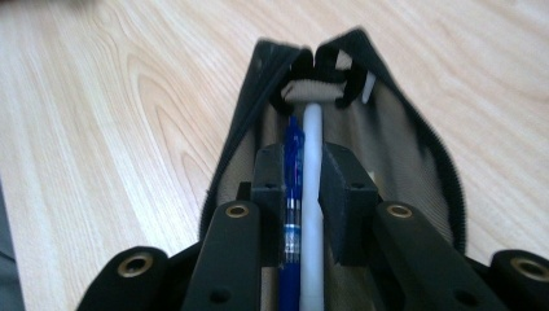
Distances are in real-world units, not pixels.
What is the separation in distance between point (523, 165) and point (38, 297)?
306 millimetres

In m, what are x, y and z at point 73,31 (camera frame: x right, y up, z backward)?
(-0.195, 0.119, -0.270)

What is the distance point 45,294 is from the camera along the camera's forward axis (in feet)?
0.56

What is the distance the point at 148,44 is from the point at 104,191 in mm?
136

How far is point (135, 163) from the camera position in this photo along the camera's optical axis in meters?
0.20

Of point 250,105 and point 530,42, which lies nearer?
point 250,105

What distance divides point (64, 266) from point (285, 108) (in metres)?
0.17

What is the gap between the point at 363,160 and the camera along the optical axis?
0.598 feet

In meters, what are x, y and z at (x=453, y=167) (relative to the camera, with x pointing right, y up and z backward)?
(0.060, -0.004, -0.093)

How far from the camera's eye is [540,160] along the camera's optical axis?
17.1 centimetres

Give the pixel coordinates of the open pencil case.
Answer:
[413,169]

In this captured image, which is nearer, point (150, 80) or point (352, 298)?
point (352, 298)

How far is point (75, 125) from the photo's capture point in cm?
22.2

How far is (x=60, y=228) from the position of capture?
0.19m

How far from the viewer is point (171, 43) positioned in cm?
24.8

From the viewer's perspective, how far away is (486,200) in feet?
0.54

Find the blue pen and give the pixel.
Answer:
(293, 195)

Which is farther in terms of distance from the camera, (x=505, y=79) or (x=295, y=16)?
(x=295, y=16)

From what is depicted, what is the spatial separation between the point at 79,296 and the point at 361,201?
0.18 meters
